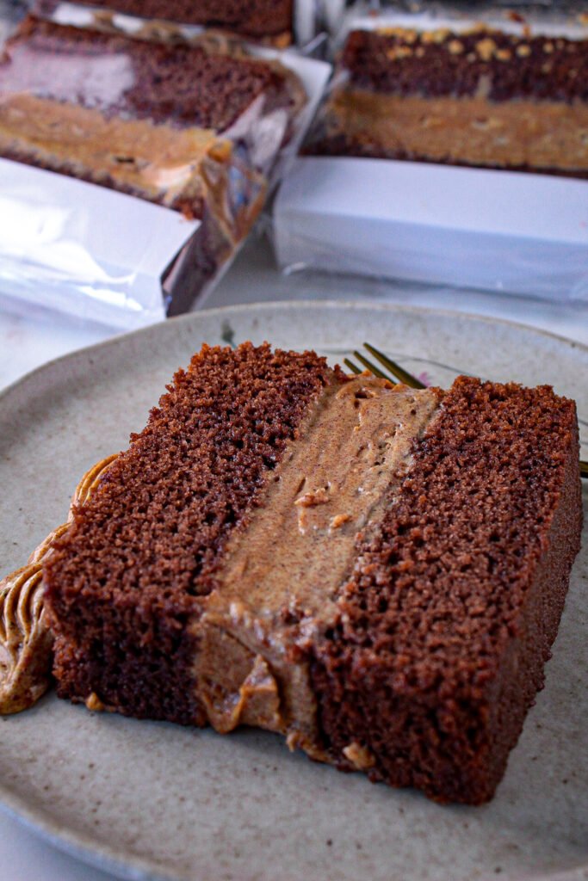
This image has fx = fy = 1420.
Input: Distance of the chocolate sponge layer at [171, 528] from the lens?
Output: 25.6 centimetres
Input: Report the depth value at the fork tine at [395, 368].
Output: 32.2 centimetres
Input: What's the straight distance from the fork tine at [395, 368] over to the chocolate sponge layer at [171, 528]?
Output: 8.6 centimetres
Input: Distance from camera: which is greater, the chocolate cake at [325, 563] or the surface at [209, 82]?
Output: the surface at [209, 82]
